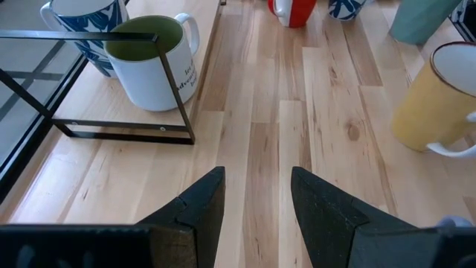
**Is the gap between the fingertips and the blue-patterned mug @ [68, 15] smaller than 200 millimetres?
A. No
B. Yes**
A.

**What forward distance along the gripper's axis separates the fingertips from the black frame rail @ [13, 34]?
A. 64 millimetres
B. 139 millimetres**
B.

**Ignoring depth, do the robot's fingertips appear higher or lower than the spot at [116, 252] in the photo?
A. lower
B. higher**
B.

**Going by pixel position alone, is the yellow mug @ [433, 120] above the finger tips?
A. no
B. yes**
B.

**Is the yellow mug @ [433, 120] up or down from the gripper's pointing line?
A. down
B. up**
A.

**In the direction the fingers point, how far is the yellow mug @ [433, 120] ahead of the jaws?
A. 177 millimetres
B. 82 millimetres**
A.

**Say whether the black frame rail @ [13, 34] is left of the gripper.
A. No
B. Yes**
B.

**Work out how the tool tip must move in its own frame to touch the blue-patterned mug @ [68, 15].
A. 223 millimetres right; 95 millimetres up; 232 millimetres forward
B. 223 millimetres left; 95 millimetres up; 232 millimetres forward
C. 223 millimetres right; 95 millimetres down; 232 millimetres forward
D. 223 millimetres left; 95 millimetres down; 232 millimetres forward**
B.

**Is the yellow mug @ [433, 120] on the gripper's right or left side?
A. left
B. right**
B.

